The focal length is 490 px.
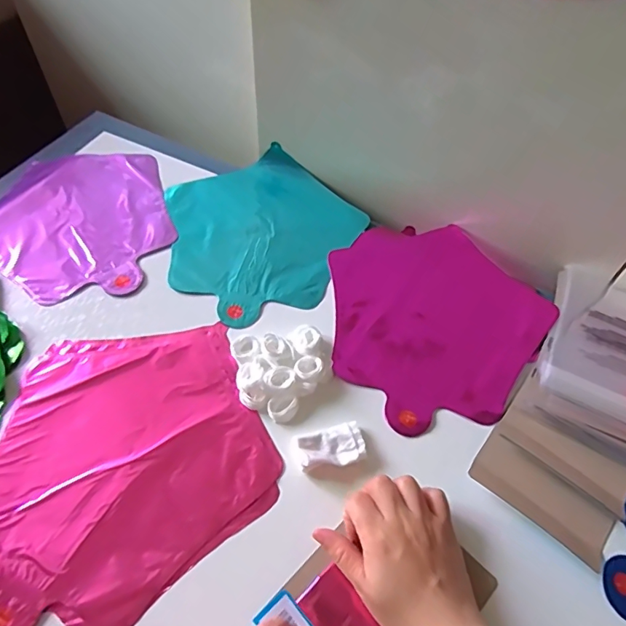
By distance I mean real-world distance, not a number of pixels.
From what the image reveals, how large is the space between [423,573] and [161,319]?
329 millimetres

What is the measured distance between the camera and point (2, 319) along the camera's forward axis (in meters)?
0.478

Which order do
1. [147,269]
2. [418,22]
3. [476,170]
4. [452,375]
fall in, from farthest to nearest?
[418,22] > [476,170] > [147,269] > [452,375]

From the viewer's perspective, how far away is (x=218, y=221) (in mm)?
586

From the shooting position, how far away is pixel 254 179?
2.095ft

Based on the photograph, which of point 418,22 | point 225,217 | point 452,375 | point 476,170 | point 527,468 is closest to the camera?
point 527,468

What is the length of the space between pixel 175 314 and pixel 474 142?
49.7 centimetres

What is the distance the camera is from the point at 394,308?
517mm

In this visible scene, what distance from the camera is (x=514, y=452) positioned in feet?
1.411

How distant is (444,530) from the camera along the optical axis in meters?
0.365

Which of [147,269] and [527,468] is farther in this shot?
[147,269]

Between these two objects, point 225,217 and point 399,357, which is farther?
point 225,217

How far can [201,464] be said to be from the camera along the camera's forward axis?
41.3 centimetres

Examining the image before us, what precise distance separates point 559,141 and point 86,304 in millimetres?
640

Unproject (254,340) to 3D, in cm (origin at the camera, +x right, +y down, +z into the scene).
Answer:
(-5.7, 2.7, 47.6)

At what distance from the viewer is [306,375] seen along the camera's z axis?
1.467ft

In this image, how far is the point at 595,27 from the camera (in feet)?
2.080

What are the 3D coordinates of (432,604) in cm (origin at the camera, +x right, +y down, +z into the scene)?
(7.9, 19.3, 32.4)

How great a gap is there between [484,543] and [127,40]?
1110mm

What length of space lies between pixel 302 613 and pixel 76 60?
1066 millimetres

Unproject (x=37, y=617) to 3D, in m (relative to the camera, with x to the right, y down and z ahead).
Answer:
(-0.195, 0.216, 0.346)

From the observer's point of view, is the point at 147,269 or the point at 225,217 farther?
the point at 225,217

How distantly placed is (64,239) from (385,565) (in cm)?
47.1
